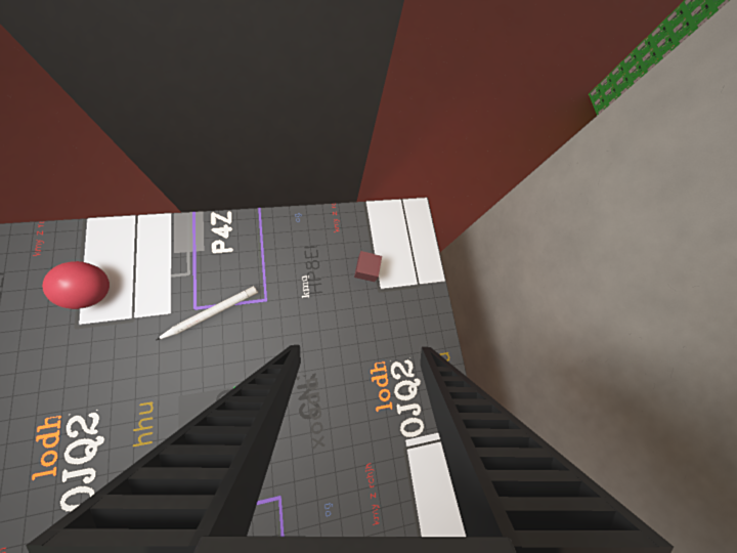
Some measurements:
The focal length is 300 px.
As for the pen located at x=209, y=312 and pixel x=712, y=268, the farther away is the pen located at x=209, y=312.
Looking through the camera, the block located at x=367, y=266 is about 16 inches away.
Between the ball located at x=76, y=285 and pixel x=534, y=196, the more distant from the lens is pixel x=534, y=196.
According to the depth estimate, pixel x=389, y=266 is 18 inches from the camera.
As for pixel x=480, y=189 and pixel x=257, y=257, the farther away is pixel x=480, y=189.
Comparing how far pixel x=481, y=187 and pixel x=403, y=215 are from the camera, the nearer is pixel x=403, y=215.
